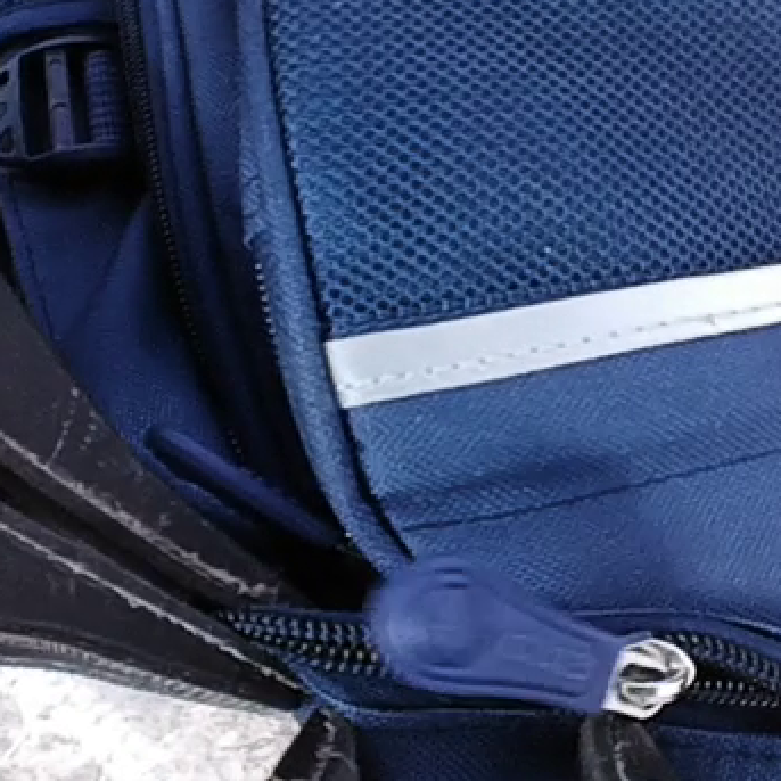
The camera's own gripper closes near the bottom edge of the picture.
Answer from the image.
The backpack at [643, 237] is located 74 mm from the end effector's fingertips.
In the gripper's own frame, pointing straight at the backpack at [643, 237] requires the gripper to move up.
